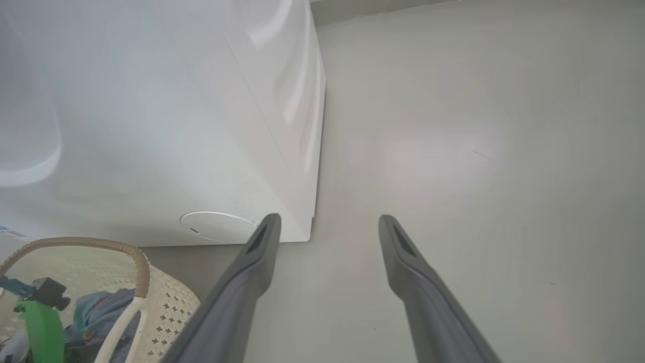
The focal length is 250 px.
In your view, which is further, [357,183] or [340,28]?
[340,28]

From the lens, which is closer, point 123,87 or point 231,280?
point 231,280

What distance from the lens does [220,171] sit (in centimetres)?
22.2

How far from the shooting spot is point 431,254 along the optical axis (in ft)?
1.06

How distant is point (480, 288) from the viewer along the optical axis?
11.36 inches

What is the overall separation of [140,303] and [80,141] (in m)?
0.16

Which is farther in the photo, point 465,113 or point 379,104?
point 379,104

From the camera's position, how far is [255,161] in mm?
213

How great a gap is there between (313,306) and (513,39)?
724 millimetres

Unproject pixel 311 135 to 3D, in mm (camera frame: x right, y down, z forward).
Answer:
(-15, -76, 401)

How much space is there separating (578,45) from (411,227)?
0.59 meters

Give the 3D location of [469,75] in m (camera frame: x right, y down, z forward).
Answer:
(0.318, -0.229, 0.517)

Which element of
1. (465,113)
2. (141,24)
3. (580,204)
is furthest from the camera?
(465,113)

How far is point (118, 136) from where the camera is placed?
19.0cm

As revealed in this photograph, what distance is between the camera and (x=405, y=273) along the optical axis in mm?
78

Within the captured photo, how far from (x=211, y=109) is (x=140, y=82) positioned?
43 mm

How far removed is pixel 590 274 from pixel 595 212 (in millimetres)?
91

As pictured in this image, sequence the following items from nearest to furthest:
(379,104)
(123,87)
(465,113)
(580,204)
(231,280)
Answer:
1. (231,280)
2. (123,87)
3. (580,204)
4. (465,113)
5. (379,104)

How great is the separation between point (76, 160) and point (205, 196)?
11.8 centimetres

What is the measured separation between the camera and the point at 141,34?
12.4 cm

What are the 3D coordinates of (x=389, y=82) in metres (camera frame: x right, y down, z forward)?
(0.157, -0.229, 0.562)

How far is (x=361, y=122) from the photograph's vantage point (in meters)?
0.51

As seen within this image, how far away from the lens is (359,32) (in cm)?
72.5
